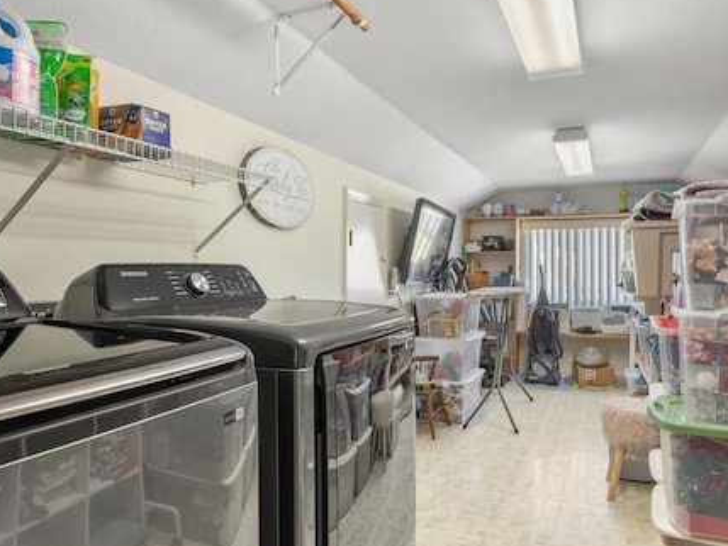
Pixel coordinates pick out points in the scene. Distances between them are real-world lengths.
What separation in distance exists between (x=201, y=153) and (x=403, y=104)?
134 cm

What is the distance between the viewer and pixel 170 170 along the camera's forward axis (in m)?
1.98

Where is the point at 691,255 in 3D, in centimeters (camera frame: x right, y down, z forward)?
(112, -6, 165)

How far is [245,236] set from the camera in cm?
247

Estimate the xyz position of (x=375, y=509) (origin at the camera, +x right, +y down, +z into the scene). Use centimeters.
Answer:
(4, 67, 143)

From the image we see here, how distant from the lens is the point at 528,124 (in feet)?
11.4

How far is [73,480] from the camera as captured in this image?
69 cm

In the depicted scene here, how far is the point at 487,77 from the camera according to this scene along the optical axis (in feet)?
8.68

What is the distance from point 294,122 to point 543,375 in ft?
13.8

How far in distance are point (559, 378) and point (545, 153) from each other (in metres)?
2.60

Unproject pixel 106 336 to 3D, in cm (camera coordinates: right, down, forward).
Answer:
(-51, 13, 108)

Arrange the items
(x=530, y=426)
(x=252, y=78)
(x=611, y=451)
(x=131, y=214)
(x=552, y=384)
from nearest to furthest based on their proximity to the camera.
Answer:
1. (x=131, y=214)
2. (x=252, y=78)
3. (x=611, y=451)
4. (x=530, y=426)
5. (x=552, y=384)

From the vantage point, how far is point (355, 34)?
220cm

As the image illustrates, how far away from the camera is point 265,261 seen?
103 inches

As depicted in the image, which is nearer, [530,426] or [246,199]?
[246,199]

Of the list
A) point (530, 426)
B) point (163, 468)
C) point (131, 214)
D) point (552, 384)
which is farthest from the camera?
point (552, 384)

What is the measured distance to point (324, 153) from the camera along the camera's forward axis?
3.15 meters

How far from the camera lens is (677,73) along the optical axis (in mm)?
2516

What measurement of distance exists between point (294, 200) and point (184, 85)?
85 centimetres

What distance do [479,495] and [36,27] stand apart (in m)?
2.73

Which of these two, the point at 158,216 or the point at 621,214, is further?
the point at 621,214

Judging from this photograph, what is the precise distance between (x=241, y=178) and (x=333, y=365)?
1.13 meters
